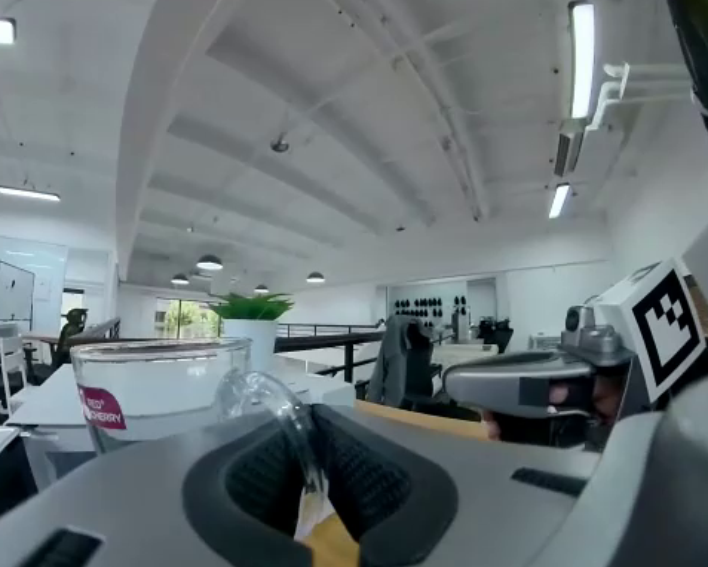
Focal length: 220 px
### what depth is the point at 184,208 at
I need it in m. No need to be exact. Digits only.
4.3

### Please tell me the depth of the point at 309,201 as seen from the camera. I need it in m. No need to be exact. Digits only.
5.1

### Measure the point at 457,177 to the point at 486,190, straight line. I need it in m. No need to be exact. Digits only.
1.2

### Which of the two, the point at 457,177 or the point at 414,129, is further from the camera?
point at 457,177

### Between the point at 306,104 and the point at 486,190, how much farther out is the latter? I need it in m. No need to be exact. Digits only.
2.1

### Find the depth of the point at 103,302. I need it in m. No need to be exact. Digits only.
3.1

